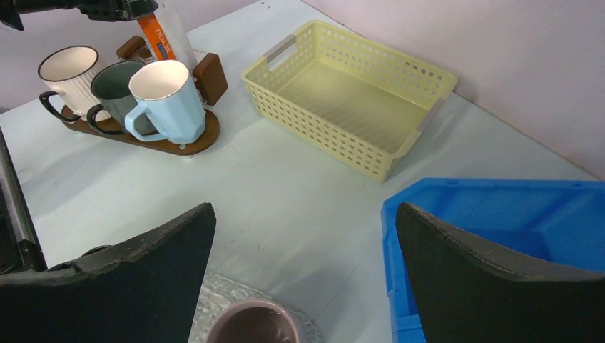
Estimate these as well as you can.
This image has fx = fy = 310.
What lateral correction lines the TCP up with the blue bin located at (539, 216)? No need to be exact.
30 cm to the right
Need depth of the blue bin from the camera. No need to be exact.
~39 cm
